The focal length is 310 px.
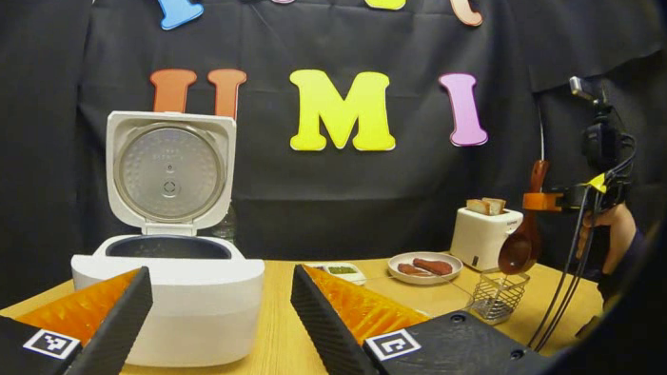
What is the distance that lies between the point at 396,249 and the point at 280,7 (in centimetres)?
98.6

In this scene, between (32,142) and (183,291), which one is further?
(32,142)

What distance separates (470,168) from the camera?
1010 mm

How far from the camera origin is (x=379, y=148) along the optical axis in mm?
942

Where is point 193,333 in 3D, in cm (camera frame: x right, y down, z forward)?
(-13.1, 18.8, 27.1)

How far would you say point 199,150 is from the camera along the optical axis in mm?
472

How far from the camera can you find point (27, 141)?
47.9 cm

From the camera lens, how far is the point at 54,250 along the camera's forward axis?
58.8cm

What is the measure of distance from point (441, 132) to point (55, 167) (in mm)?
1212

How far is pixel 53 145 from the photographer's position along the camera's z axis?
0.576 m

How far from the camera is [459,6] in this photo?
3.131ft

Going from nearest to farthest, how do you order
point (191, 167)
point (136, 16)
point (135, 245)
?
1. point (135, 245)
2. point (191, 167)
3. point (136, 16)

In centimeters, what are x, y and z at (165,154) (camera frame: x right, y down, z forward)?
(-27.8, -5.7, 44.6)

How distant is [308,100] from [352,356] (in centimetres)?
88.6

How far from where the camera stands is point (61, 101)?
58.2 cm

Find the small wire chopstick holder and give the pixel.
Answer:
(497, 296)

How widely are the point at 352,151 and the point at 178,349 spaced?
0.772 meters

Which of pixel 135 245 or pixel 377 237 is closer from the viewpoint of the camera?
pixel 135 245
